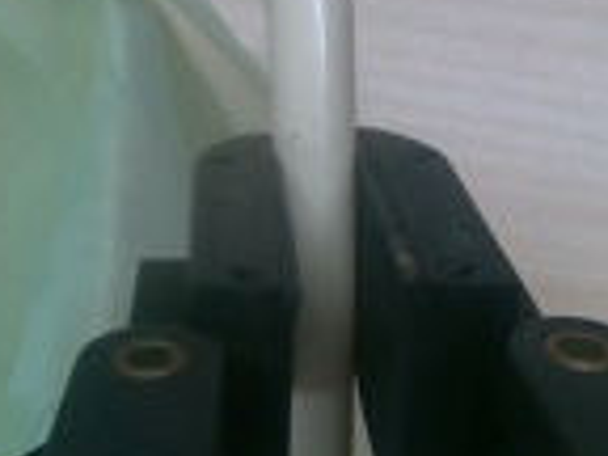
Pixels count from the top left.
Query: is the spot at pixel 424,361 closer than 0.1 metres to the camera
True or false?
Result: true
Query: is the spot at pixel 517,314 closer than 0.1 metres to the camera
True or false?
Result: true
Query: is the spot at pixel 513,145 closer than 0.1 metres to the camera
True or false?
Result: false
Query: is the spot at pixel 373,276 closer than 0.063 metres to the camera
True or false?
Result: false
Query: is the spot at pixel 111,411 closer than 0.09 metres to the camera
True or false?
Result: true
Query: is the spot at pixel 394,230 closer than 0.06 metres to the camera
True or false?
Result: false
